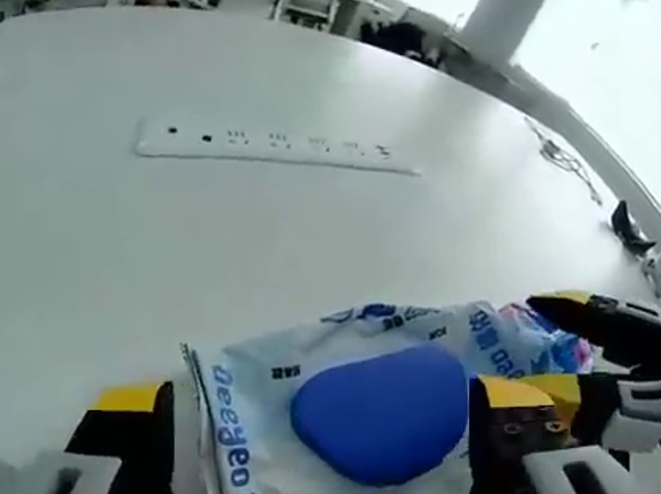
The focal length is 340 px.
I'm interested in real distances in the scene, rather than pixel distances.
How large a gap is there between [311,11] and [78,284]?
312.3cm

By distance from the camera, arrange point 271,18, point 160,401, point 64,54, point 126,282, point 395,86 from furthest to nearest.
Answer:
1. point 271,18
2. point 395,86
3. point 64,54
4. point 126,282
5. point 160,401

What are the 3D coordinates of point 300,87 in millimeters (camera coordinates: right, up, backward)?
(-39, 216, -418)

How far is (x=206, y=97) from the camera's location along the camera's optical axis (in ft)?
1.058

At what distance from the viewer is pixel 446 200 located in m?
0.359

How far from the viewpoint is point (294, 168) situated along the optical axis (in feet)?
0.953

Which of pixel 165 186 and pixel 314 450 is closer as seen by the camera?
pixel 314 450

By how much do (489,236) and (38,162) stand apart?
44.4 cm

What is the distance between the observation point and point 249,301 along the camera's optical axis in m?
0.191

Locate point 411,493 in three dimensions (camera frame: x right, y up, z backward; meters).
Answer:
(0.044, -0.127, -0.136)

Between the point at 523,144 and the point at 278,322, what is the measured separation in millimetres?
837

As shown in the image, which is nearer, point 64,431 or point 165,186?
point 64,431

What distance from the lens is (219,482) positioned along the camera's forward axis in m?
0.111

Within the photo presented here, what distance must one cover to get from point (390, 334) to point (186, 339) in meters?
0.120

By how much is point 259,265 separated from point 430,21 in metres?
2.807

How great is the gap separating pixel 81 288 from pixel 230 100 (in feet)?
0.866

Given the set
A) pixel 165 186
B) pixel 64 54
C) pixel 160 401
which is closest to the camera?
pixel 160 401

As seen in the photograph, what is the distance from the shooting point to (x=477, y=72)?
2.017 m

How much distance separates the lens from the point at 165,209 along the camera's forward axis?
0.209 metres

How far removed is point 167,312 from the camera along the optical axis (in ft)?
0.542

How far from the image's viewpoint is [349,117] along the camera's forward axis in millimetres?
404

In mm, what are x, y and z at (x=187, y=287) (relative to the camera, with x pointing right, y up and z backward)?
(-82, -24, -180)
